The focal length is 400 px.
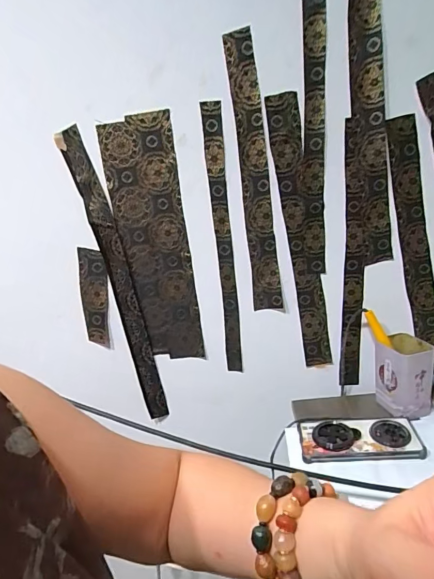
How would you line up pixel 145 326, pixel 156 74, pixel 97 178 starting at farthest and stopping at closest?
pixel 145 326 > pixel 97 178 > pixel 156 74

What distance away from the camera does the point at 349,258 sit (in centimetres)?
64.9

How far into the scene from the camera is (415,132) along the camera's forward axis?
1.907 feet

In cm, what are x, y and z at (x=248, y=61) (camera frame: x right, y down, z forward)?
(4.5, -32.5, 56.6)

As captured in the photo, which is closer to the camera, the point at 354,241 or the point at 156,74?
the point at 156,74

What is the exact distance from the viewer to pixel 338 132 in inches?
23.07

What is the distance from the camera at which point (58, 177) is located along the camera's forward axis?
25.45 inches

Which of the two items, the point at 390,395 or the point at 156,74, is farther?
the point at 390,395

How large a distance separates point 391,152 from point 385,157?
0.015 m

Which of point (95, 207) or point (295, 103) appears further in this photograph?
point (95, 207)

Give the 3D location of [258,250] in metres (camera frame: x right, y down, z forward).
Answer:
(0.069, -0.063, 0.655)

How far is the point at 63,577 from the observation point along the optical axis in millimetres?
210

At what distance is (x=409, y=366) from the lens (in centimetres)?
60.2

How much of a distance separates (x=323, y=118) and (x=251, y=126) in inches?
4.14

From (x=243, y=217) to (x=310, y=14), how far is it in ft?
0.961

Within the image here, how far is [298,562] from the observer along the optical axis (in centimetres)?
23.6

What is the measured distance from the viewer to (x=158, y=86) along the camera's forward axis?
0.594 metres

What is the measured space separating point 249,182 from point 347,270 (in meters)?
0.215

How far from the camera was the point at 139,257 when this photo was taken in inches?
26.10

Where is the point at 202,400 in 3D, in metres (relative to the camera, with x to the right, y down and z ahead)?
(-0.028, 0.212, 0.758)

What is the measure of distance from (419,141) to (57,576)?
647mm

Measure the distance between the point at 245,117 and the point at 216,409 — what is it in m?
0.512

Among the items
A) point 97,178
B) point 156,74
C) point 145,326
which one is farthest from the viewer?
point 145,326
